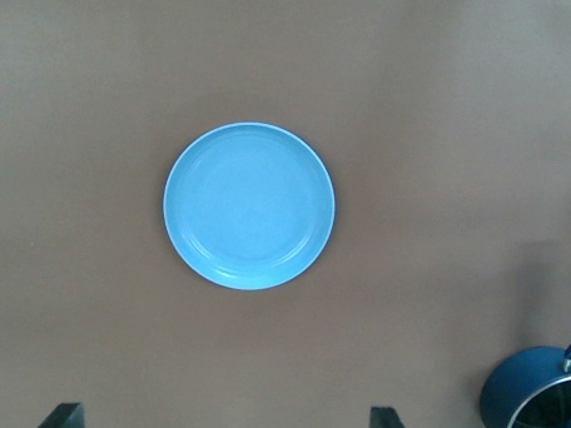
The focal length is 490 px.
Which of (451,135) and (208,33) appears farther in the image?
(451,135)

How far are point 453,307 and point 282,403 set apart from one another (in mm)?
263

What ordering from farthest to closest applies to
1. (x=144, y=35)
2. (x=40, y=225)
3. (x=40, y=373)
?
(x=40, y=373)
(x=40, y=225)
(x=144, y=35)

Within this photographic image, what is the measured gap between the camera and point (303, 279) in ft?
2.01

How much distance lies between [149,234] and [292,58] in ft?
0.88

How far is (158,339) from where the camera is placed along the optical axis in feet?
2.03

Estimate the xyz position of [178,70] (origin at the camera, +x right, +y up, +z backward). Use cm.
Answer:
(-12.1, 16.1, -55.0)

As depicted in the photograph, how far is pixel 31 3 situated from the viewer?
525mm

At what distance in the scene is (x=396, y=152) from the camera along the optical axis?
587 millimetres

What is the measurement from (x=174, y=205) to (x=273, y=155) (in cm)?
13.1

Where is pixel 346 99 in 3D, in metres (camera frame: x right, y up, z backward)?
(0.069, 0.131, -0.570)

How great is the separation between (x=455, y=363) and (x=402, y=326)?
95 mm

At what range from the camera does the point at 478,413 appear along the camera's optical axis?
26.52 inches

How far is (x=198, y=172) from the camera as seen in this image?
0.57 meters

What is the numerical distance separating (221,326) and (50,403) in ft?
0.86

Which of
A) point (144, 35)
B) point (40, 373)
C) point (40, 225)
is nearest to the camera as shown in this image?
point (144, 35)

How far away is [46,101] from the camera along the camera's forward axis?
547 millimetres

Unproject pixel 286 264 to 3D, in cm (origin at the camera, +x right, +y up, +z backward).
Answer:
(0.0, -6.3, -59.9)

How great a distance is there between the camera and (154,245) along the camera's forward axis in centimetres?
59.2

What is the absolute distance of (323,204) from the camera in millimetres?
585

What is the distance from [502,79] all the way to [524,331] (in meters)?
0.33

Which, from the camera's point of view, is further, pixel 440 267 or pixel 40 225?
pixel 440 267
